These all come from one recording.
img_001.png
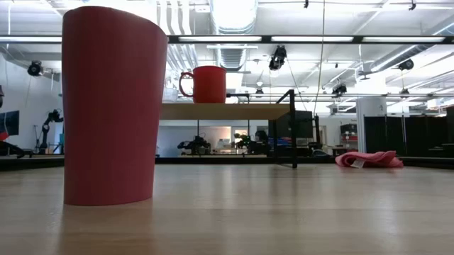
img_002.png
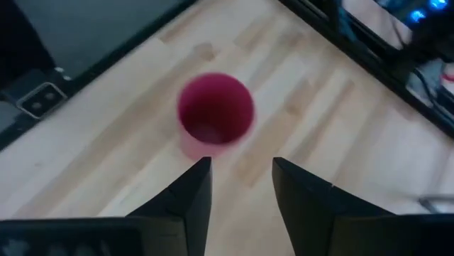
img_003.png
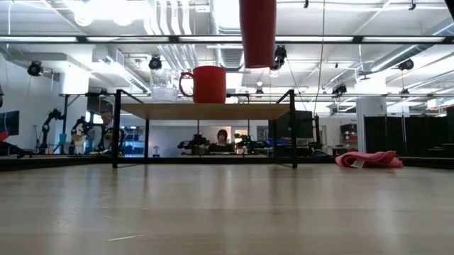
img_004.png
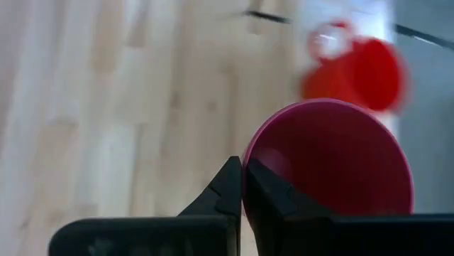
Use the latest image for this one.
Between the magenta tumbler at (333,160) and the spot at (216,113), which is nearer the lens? The magenta tumbler at (333,160).
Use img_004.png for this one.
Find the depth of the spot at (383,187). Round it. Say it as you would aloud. Eleven centimetres.
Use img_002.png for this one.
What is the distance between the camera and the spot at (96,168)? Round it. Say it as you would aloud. Thirty centimetres.
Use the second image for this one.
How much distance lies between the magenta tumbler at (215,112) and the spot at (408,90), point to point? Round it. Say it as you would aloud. Thirty-nine centimetres.
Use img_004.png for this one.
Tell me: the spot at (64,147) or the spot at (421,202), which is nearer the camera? The spot at (64,147).
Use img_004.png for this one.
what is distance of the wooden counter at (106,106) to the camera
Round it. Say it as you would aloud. Thirty-eight centimetres.
